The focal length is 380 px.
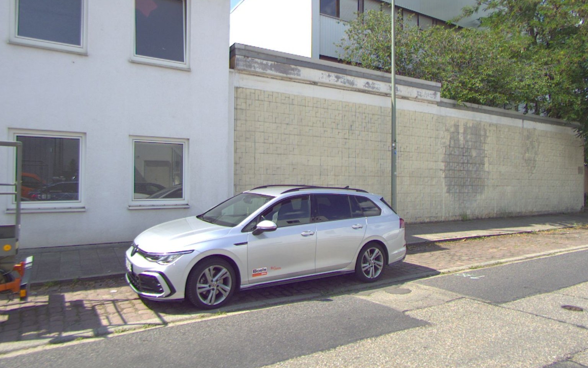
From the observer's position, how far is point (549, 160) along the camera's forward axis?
17056 millimetres

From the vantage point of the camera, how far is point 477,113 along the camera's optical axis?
14.2 metres

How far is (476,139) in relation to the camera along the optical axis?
14144 millimetres

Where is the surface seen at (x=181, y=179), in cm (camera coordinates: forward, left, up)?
(796, 243, 8)

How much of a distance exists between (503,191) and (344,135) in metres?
8.13

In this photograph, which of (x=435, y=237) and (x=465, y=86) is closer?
(x=435, y=237)

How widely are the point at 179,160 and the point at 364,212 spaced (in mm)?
4097

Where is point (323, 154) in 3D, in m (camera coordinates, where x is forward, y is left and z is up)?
(10.37, -0.81, 0.79)

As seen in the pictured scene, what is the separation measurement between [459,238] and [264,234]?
726 centimetres

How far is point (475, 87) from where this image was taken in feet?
45.7

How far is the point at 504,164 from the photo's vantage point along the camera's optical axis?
15149 mm

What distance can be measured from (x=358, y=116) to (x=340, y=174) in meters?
1.74

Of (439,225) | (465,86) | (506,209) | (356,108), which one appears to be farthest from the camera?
(506,209)

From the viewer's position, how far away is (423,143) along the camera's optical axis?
41.2 feet

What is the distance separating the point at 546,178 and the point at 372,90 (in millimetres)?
10612

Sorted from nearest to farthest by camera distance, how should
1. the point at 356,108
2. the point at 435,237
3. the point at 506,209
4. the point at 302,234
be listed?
the point at 302,234 → the point at 435,237 → the point at 356,108 → the point at 506,209

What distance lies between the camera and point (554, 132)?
676 inches

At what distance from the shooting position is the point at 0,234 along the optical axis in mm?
4390

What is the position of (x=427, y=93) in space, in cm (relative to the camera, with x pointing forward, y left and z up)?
(1241, -432, 282)

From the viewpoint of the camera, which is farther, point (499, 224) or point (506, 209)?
point (506, 209)

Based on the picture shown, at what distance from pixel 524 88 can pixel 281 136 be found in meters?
9.63

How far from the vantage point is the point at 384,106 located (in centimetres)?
1160
